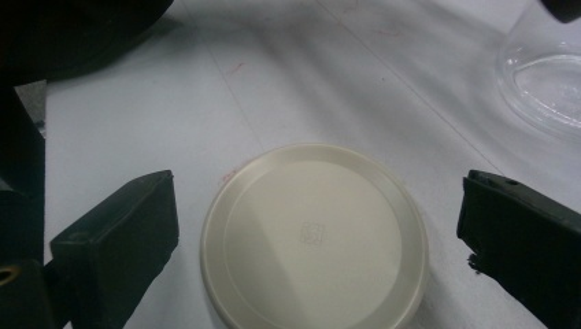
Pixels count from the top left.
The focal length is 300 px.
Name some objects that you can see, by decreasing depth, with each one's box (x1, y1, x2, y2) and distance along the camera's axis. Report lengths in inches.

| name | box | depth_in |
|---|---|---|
| clear plastic container | [496, 0, 581, 141] | 6.9 |
| beige round plate | [201, 144, 428, 329] | 4.2 |

